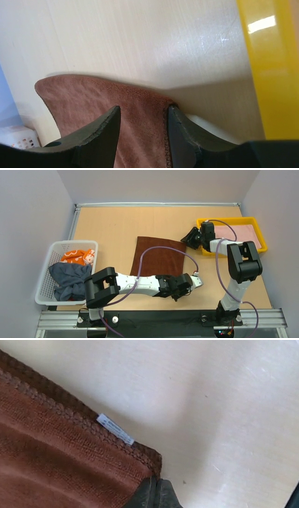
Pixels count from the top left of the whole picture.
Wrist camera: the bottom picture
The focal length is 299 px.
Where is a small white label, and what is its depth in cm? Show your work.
Pixel: (115, 428)
Edge pixels: (98, 416), (132, 443)
Size in pixels = sqrt((132 - 98)^2 + (443 - 416)^2) = 43 px
Real size ≈ 2.5 cm
Distance = focal length * real size / size in pixels = 299 * 2.5 / 43 = 17.4 cm
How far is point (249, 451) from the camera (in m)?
0.171
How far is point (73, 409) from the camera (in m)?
0.162
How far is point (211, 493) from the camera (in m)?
0.178
